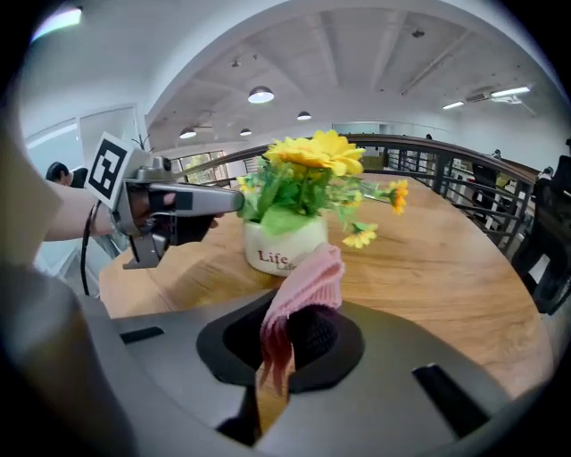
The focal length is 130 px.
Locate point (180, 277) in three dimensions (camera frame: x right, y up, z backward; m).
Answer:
(-0.191, -0.096, -0.199)

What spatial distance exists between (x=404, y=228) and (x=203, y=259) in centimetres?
40.4

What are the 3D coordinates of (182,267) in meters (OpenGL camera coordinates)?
(-0.204, -0.085, -0.222)

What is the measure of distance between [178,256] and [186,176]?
1798mm

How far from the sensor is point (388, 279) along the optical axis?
0.14m

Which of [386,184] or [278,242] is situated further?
[386,184]

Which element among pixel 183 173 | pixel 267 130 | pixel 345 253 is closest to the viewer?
pixel 345 253

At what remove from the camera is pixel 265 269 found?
0.598 feet

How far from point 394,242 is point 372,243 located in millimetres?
43

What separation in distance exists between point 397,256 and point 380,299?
8.6cm

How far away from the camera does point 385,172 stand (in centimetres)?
72.1

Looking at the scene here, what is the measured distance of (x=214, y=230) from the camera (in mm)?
326

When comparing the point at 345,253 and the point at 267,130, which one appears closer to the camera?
the point at 345,253

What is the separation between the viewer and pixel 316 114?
4468 millimetres

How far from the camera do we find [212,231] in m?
0.33

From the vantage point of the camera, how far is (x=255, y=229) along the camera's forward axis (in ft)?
0.54

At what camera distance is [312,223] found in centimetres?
15.4
